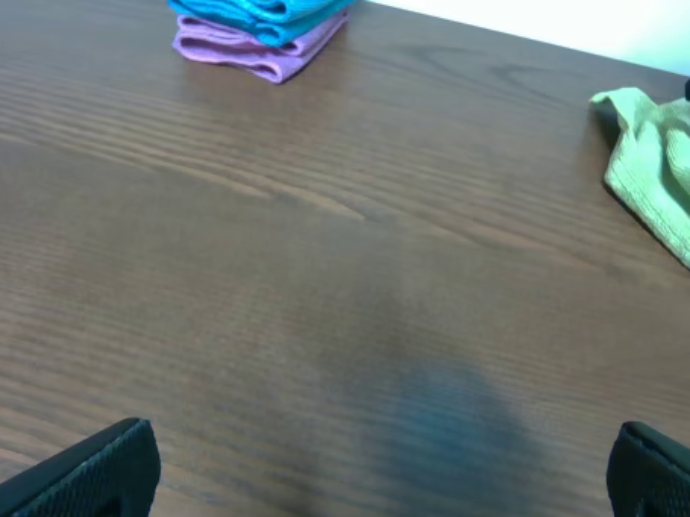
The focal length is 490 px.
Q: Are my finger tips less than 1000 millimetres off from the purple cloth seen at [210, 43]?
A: yes
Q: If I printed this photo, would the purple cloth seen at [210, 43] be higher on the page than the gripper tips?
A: yes
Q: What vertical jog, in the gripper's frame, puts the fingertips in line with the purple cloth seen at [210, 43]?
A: up by 64 millimetres
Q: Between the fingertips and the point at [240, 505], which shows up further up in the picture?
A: the fingertips
